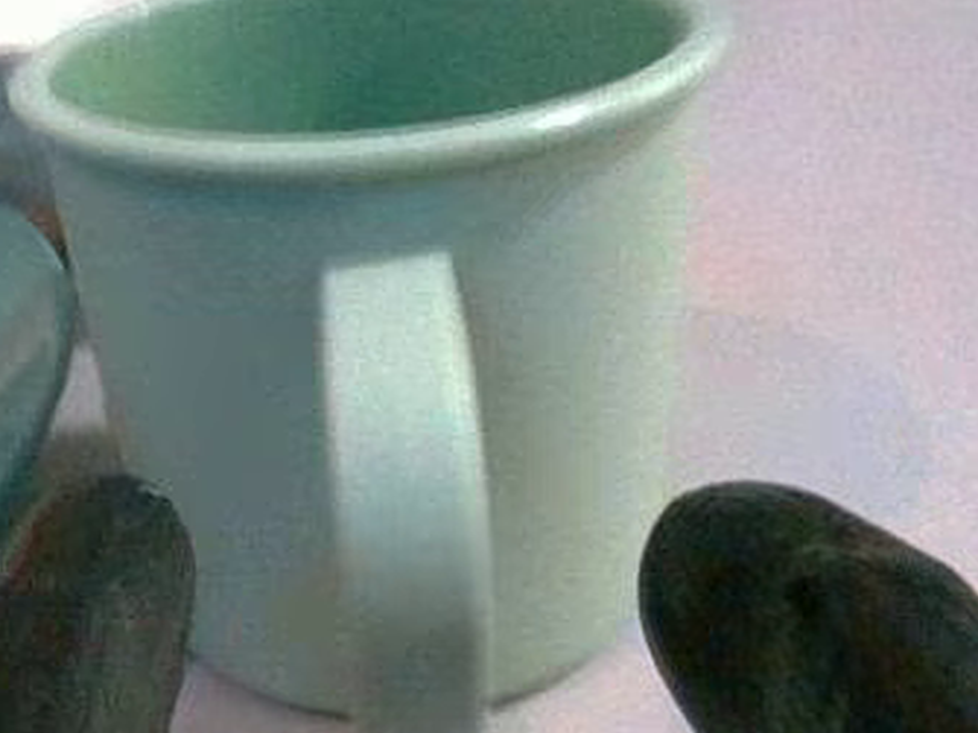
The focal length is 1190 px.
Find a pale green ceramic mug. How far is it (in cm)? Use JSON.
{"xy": [372, 200], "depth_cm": 11.2}
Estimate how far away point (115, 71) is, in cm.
16.8
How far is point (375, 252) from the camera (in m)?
0.115
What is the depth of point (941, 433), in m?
0.185
